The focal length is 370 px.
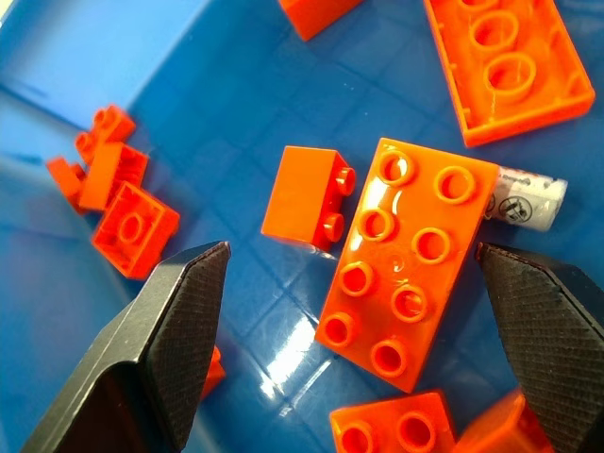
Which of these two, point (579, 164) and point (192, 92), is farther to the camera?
point (192, 92)

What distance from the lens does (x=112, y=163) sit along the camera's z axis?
173mm

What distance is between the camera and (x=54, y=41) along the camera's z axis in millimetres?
179

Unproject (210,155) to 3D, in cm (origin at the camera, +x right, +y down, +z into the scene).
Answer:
(-3.9, -3.2, 16.9)

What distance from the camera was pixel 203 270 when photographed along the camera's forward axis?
0.08m

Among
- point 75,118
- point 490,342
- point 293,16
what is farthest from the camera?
point 75,118

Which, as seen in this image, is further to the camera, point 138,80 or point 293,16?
point 138,80

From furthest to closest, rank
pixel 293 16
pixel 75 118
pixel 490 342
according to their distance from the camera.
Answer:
pixel 75 118
pixel 293 16
pixel 490 342

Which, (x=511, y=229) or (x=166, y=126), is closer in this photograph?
(x=511, y=229)

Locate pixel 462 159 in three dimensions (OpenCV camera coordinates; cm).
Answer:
(4.2, -1.7, 9.4)

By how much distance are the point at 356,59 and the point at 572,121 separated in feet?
0.25

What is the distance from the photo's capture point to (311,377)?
12.1 cm

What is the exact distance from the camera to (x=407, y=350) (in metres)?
0.10

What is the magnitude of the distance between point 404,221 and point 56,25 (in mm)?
188

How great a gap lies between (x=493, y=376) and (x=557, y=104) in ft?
0.24

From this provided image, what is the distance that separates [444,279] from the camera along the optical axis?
93 mm

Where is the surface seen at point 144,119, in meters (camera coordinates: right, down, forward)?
(-0.081, -0.057, 0.197)

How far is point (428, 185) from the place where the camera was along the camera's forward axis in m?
0.10

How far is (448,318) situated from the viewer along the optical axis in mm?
107

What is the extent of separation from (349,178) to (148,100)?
0.13 meters

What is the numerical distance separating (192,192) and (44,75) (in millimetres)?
101

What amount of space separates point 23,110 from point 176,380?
0.19m

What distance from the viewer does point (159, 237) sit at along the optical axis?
0.16 metres
